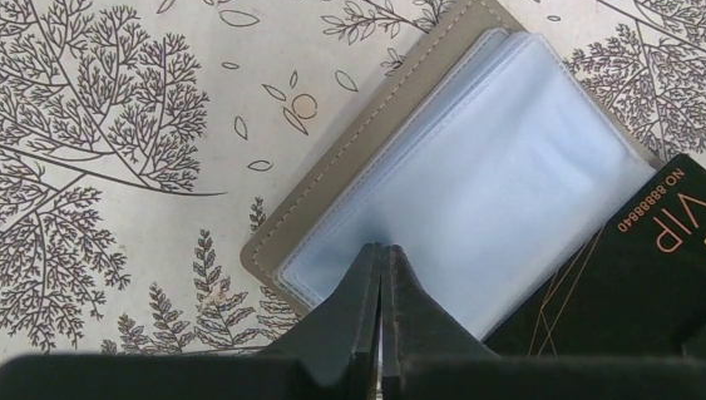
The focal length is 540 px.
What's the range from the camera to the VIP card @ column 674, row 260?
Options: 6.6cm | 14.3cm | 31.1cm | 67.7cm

14.3cm

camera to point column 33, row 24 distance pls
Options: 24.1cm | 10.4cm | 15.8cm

15.8cm

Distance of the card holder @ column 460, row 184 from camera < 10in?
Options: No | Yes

Yes

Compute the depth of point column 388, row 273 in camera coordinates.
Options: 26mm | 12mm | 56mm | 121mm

121mm

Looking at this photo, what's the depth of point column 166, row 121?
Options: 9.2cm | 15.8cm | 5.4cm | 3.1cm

15.8cm

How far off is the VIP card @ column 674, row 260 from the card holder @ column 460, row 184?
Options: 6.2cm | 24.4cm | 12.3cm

6.2cm

